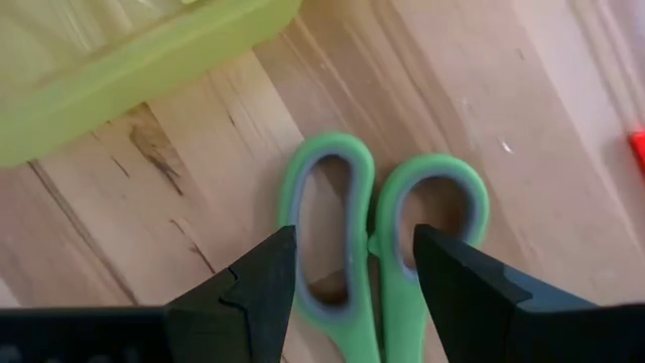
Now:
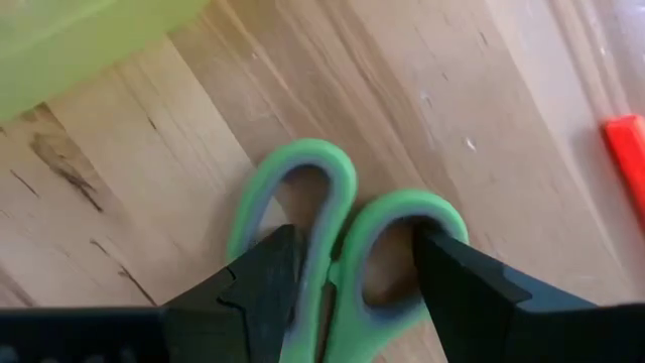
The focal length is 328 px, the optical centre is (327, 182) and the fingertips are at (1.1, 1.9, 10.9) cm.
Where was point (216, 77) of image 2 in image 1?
[288, 82]
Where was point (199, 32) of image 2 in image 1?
[278, 46]
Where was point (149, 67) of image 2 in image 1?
[233, 72]
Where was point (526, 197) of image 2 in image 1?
[558, 197]
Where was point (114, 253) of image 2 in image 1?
[188, 231]
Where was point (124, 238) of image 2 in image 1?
[198, 219]
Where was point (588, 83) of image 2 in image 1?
[616, 97]
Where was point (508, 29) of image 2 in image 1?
[543, 48]
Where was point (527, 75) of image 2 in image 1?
[560, 88]
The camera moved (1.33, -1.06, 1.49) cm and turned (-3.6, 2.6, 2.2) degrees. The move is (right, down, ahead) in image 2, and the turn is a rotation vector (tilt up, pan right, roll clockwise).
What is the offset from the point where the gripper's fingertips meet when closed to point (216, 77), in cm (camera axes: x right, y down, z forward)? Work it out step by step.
Same point in image 1: (288, 82)
Lens distortion: small
Corrected for the turn = (288, 82) rotated by (3.6, -2.6, -2.2) degrees = (267, 60)
Disparity in x = 267 - 216 = 51 px
Pixels from centre = 267 - 327 = -60 px
Depth = (focal length * move right - pixels from centre * move ahead) / disparity = (328 * 1.33 - (-60) * 1.49) / 51 = (436.24 - (-89.4)) / 51 = 525.64 / 51 = 10.3 cm
Right of the camera = (x - centre x) * depth / focal length = (216 - 327) * 10.3 / 328 = -3.5 cm
Down from the camera = (y - centre y) * depth / focal length = (77 - 182) * 10.3 / 328 = -3.3 cm
Offset = (right, down, depth) - fingertips = (-3.5, -3.3, 10.3) - (1.1, 1.9, 10.9) = (-4.6, -5.2, -0.6) cm
Between the fingers? no
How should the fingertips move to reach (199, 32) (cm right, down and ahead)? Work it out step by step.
Same point in image 1: (278, 46)
Lens distortion: small
Corrected for the turn = (278, 46) rotated by (3.6, -2.6, -2.2) degrees = (255, 22)
Disparity in x = 255 - 199 = 56 px
Pixels from centre = 255 - 327 = -72 px
Depth = (focal length * move right - pixels from centre * move ahead) / disparity = (328 * 1.33 - (-72) * 1.49) / 56 = (436.24 - (-107.28)) / 56 = 543.52 / 56 = 9.7 cm
Right of the camera = (x - centre x) * depth / focal length = (199 - 327) * 9.7 / 328 = -3.8 cm
Down from the camera = (y - centre y) * depth / focal length = (32 - 182) * 9.7 / 328 = -4.4 cm
Offset = (right, down, depth) - fingertips = (-3.8, -4.4, 9.7) - (1.1, 1.9, 10.9) = (-4.9, -6.3, -1.2) cm
Between the fingers? no
